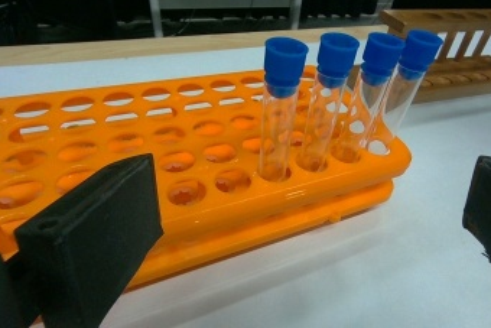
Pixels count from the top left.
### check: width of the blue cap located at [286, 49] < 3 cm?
yes

